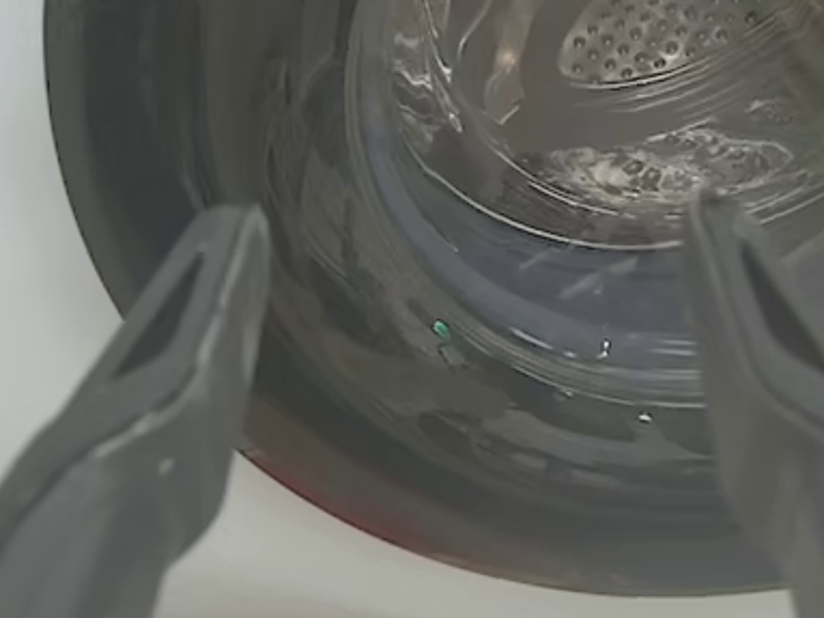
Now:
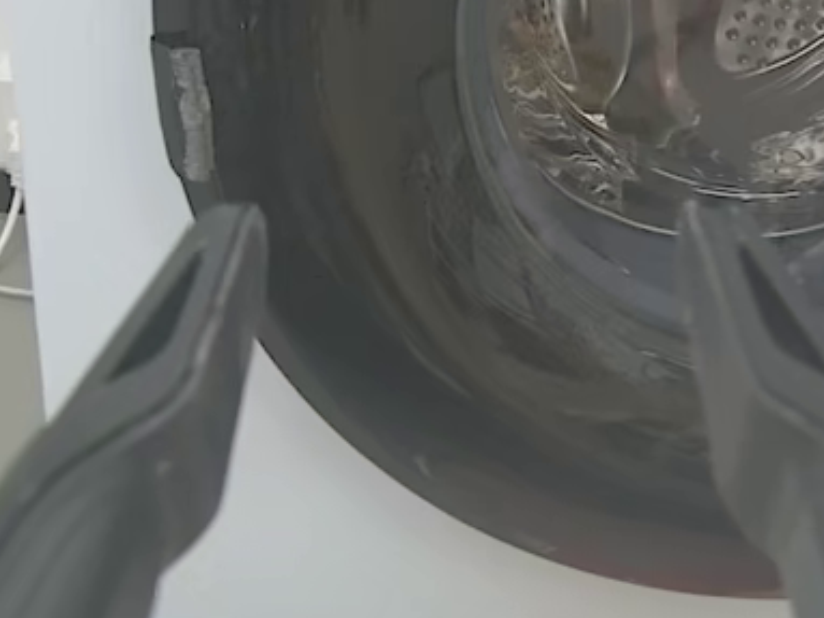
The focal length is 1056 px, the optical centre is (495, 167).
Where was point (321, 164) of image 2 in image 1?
[188, 26]
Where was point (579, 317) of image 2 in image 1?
[376, 256]
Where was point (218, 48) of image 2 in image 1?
out of view
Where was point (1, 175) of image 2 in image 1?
out of view
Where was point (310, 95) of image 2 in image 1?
out of view
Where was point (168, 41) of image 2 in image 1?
out of view
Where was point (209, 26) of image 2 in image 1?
out of view
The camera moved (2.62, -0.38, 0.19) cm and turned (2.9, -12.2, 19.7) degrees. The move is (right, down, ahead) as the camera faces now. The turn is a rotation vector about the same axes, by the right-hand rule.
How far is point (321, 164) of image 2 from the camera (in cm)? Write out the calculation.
In image 1: (188, 26)
Lens distortion: small
With the camera's turn undone = (188, 26) rotated by (-2.9, 12.2, -19.7) degrees = (398, 153)
Disparity in x = 398 - 321 = 77 px
Pixels from centre = 398 - 495 = -97 px
Depth = (focal length * move right - pixels from centre * move ahead) / disparity = (1056 * 2.62 - (-97) * 0.19) / 77 = (2766.72 - (-18.43)) / 77 = 2785.15 / 77 = 36.2 cm
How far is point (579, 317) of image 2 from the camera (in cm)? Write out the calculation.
In image 1: (376, 256)
Lens distortion: small
With the camera's turn undone = (376, 256) rotated by (-2.9, 12.2, -19.7) degrees = (644, 306)
Disparity in x = 644 - 579 = 65 px
Pixels from centre = 644 - 495 = 149 px
Depth = (focal length * move right - pixels from centre * move ahead) / disparity = (1056 * 2.62 - 149 * 0.19) / 65 = (2766.72 - 28.31) / 65 = 2738.41 / 65 = 42.1 cm
